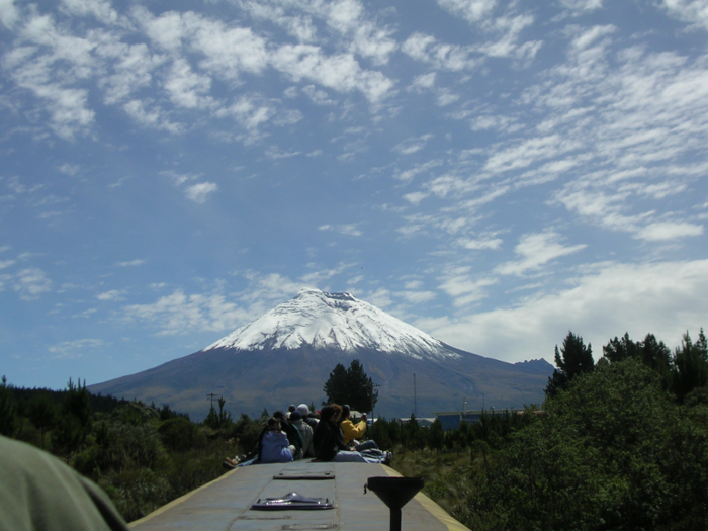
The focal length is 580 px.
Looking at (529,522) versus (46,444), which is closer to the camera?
(529,522)

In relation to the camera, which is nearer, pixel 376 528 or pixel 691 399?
pixel 376 528

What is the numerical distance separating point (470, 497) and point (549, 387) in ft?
132

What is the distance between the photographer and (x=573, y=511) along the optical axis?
855 cm

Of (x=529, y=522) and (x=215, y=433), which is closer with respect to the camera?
(x=529, y=522)

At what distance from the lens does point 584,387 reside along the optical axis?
12.8m

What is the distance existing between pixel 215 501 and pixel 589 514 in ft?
17.9

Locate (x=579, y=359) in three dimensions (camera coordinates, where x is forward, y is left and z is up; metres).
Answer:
(49.44, -19.13, -8.00)

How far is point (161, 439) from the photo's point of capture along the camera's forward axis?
20453 mm

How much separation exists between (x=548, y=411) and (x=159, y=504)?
7769 millimetres

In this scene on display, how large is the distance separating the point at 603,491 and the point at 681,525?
1.30 metres

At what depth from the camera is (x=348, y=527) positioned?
4.76 metres

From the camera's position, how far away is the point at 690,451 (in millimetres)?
9445

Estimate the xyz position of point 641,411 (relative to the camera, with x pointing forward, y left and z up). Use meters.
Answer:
(11.12, -5.50, -2.78)

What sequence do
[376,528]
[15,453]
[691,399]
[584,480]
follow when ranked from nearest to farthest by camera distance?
[15,453] → [376,528] → [584,480] → [691,399]

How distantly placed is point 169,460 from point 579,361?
4305 centimetres

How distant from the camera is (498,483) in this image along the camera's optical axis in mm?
9609

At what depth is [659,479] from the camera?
352 inches

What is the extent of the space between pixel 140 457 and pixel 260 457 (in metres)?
5.53

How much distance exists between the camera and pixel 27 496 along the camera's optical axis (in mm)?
847

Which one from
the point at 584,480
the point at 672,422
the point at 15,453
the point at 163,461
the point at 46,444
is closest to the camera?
the point at 15,453

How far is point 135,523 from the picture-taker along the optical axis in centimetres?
507

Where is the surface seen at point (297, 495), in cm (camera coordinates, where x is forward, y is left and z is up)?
(577, 56, -228)
